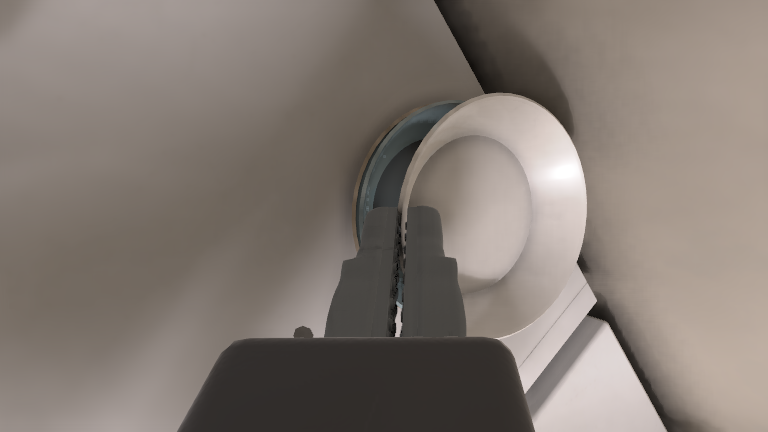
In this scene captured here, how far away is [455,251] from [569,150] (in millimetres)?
67

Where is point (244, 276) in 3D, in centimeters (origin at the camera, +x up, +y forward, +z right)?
(-2.6, 19.8, -5.9)

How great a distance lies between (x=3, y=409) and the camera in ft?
0.535

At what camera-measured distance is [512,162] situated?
0.698 feet

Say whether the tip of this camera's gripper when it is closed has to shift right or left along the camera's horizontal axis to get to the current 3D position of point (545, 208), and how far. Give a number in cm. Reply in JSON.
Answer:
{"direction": "right", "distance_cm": 6.8}

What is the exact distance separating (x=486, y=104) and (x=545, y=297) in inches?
3.53

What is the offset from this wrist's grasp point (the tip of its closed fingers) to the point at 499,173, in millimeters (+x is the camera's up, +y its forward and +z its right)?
(23, 41, 44)

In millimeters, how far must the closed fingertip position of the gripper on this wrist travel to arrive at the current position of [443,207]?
34

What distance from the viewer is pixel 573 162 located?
0.680 ft

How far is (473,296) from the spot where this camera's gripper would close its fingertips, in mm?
60

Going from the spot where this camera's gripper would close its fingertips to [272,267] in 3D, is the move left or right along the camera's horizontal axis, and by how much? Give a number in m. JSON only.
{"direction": "left", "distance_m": 0.055}

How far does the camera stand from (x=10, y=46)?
0.154m

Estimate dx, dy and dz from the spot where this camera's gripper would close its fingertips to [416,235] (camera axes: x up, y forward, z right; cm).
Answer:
(-0.2, -2.5, 0.3)

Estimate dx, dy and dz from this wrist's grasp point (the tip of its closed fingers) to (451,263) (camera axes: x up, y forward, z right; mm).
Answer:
(-8, -43, 11)

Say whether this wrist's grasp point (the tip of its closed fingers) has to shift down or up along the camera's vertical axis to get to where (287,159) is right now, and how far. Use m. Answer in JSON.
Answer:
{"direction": "up", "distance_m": 0.029}

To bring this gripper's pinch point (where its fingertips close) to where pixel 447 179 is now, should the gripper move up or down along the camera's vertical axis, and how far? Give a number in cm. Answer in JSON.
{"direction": "up", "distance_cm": 1.9}

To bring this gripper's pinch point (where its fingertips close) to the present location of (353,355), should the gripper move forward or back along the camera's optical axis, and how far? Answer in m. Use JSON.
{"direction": "back", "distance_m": 0.121}

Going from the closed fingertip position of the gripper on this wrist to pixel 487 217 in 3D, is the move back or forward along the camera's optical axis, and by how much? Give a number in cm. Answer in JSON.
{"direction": "forward", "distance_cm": 4.1}

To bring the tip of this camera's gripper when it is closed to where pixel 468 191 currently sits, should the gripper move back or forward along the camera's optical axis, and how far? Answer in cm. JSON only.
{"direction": "forward", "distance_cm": 3.4}

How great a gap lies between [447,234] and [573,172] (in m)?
0.064
